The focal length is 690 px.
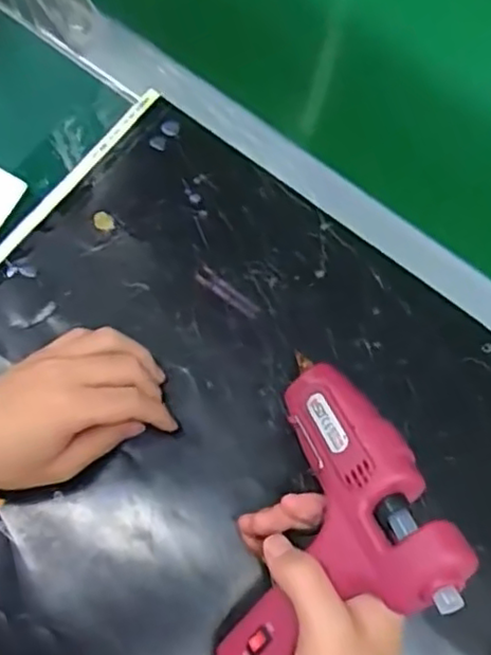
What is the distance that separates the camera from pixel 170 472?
0.431m

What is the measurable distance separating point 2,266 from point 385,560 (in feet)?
1.045

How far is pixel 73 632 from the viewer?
39.2 centimetres

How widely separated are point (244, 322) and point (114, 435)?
11.6 cm

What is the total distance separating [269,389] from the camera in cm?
44.9

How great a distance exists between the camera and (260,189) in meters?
0.503

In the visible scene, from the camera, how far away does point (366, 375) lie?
0.457 metres

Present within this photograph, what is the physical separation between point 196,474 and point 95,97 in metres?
0.282

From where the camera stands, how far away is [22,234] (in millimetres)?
484

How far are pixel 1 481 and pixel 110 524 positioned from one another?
0.072 metres

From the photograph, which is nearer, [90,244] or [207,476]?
[207,476]

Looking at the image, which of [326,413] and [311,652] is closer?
[311,652]

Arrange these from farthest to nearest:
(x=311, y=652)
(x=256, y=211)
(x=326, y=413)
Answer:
(x=256, y=211) → (x=326, y=413) → (x=311, y=652)

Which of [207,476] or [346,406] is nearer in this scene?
[346,406]

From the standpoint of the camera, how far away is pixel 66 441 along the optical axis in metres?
0.383

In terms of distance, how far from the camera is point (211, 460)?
1.422ft

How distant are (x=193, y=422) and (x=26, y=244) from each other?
16.8cm

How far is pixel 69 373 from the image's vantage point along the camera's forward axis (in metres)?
0.389

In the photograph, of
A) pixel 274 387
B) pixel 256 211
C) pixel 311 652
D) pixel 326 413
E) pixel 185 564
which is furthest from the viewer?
pixel 256 211

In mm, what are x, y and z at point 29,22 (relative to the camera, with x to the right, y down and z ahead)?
(-161, -223, 539)

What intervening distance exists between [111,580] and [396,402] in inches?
8.42

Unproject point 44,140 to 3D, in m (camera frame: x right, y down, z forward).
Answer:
(-0.142, -0.130, 0.505)

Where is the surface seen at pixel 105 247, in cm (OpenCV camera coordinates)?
(-9.6, -5.3, 48.1)
